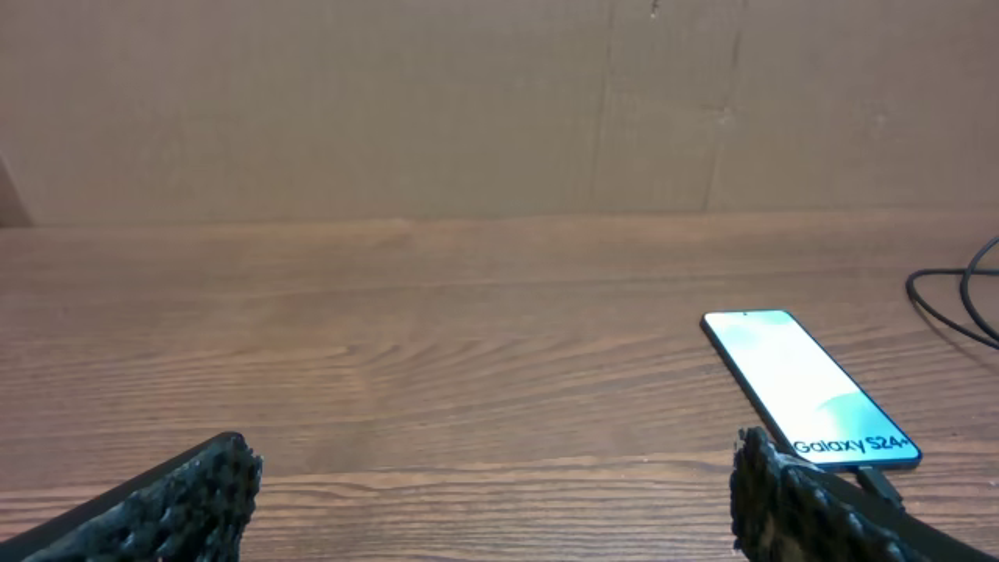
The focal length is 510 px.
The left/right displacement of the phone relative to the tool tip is 20.7cm to the right.
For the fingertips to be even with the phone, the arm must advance 18.5cm.
